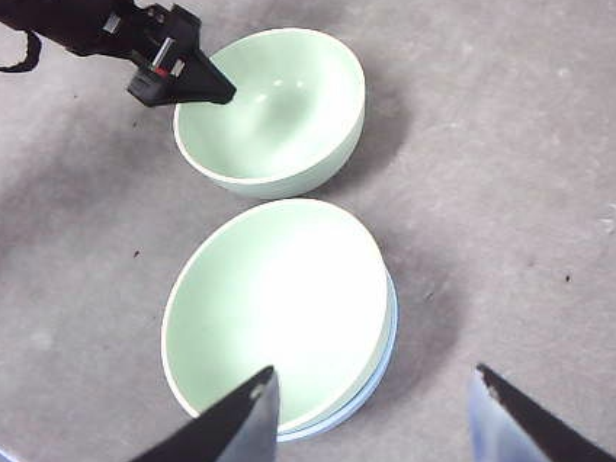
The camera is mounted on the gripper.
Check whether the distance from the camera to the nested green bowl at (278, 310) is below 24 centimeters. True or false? false
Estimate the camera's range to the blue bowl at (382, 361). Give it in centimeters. about 35.7 centimeters
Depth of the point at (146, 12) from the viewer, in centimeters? about 42.8 centimeters
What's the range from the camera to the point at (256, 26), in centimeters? about 58.0 centimeters
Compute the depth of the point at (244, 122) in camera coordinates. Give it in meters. about 0.508 meters
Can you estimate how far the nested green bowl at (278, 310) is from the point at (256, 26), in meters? about 0.281 meters
